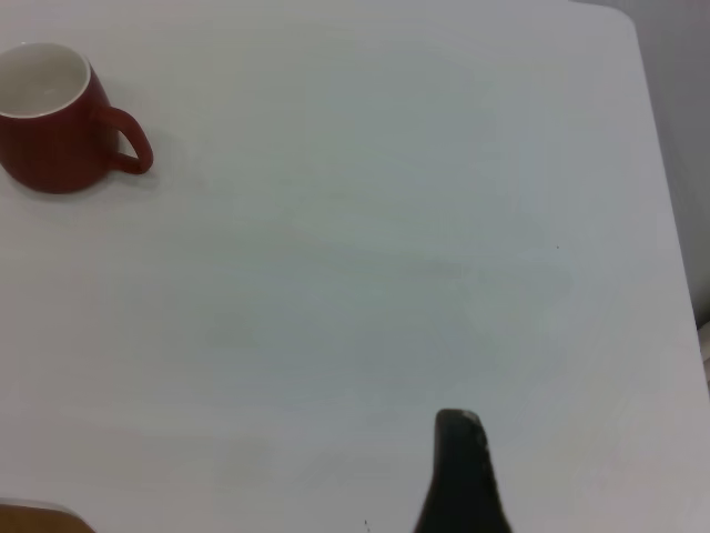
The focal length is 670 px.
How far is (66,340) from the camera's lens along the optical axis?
1.610ft

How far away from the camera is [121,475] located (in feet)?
1.465

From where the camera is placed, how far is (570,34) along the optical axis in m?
0.702

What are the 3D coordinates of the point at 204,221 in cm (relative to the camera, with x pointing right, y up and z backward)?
(-11.8, 4.1, -55.2)

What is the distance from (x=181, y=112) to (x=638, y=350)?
433 millimetres

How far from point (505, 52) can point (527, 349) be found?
1.065ft

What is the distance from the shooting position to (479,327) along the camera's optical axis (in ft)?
1.716

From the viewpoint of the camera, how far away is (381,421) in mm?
479

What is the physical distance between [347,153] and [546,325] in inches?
8.88

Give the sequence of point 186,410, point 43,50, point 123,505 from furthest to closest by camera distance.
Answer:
point 43,50, point 186,410, point 123,505

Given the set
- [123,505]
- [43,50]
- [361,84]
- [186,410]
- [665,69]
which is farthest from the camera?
[665,69]

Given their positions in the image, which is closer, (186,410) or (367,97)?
(186,410)

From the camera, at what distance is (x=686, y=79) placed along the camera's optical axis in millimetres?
735

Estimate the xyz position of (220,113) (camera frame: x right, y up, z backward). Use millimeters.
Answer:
(-116, 143, -611)

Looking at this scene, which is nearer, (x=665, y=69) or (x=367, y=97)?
(x=367, y=97)

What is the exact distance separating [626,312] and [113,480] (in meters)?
0.399

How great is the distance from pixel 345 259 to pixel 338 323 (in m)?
0.058

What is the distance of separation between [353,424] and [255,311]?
0.374 feet

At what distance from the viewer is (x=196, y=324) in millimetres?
505

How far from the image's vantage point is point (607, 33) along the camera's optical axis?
2.320 ft

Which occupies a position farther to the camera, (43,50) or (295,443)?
(43,50)

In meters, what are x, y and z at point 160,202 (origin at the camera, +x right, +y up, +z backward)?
(-0.155, 0.057, -0.558)

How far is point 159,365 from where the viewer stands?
19.14 inches
